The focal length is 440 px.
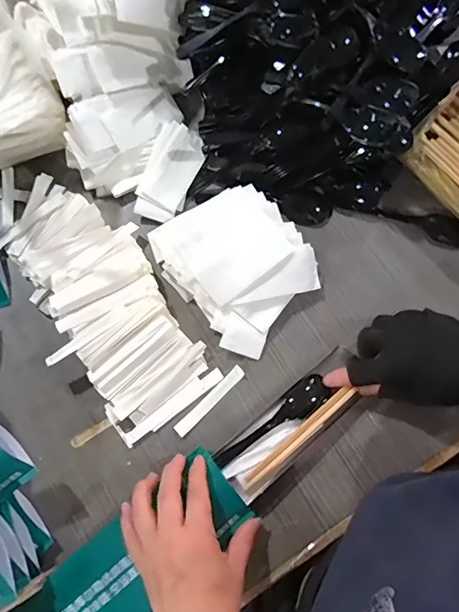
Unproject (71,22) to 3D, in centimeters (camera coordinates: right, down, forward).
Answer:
(-16.1, -28.9, 45.2)

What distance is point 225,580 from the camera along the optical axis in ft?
1.138

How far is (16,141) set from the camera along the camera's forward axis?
454 millimetres

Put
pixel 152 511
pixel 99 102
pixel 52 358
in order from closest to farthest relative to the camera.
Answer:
pixel 152 511 → pixel 52 358 → pixel 99 102

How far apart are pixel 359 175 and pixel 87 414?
1.254 feet

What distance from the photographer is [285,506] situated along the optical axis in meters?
0.428

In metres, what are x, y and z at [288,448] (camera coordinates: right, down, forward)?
(0.057, 0.138, 0.430)

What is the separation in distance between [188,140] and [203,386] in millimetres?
280

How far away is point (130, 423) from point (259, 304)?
17.8 centimetres

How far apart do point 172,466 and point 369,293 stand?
0.268 metres

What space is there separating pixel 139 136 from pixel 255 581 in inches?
18.43

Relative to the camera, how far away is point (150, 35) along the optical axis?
49.1 centimetres

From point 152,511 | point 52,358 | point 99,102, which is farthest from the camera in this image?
point 99,102

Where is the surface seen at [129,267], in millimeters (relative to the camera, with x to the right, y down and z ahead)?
(-100, -38, 446)

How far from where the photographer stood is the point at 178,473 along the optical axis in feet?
1.303

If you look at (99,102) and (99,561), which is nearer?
(99,561)

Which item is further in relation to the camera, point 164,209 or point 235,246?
point 164,209

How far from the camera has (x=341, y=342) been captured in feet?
1.536

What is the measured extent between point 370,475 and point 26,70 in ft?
1.818

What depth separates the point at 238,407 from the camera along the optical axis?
1.486 feet

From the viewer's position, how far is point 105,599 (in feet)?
1.287

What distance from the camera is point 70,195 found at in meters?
0.487

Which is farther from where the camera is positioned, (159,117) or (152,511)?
(159,117)
